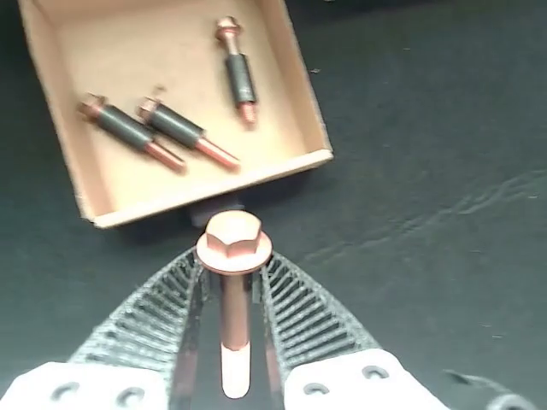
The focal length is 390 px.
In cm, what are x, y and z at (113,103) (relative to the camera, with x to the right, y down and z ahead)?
(-10.3, -6.4, 26.3)

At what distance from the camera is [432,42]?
312 millimetres

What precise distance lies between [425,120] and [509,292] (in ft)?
0.487

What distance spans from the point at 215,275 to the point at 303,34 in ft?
0.761

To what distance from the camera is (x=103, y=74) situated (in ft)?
0.868

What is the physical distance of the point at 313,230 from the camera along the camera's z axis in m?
0.280

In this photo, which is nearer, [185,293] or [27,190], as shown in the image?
[185,293]

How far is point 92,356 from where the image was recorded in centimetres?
8.1

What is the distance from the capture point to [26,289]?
246 millimetres

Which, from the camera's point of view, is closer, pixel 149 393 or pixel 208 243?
pixel 149 393

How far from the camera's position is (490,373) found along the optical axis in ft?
0.961

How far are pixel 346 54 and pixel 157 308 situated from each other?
260 mm

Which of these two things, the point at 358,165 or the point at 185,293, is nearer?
the point at 185,293

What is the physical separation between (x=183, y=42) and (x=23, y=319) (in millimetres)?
211

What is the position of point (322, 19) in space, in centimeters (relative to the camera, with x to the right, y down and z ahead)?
(4.3, -13.7, 29.8)

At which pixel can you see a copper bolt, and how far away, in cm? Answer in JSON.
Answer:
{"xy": [233, 325], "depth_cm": 13.8}

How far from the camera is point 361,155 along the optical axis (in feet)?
0.959

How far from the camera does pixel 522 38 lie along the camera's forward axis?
0.327 meters
